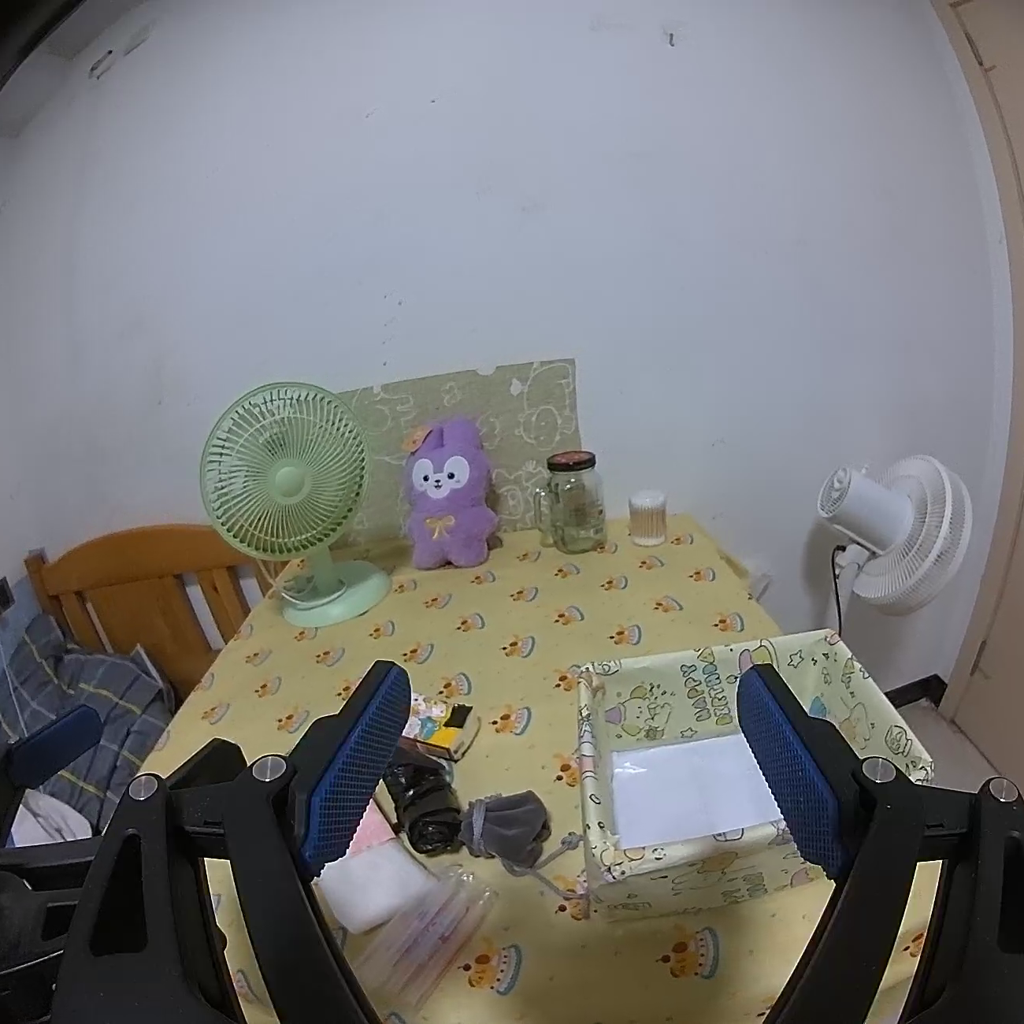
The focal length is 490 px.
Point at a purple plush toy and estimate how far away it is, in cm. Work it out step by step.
Pixel: (451, 524)
Opposite edges: (447, 421), (454, 564)
Size in pixels = sqrt((454 - 447)**2 + (564 - 421)**2) = 143 px
Physical size ~ 22.3 cm
Depth = focal length * physical size / size in pixels = 490 * 22.3 / 143 = 76.4 cm
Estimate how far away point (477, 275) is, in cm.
66.3
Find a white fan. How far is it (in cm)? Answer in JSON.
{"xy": [907, 521], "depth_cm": 67.1}
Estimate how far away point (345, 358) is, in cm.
68.7
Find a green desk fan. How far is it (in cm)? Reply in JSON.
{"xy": [285, 457], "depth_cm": 47.4}
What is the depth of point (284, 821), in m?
0.06
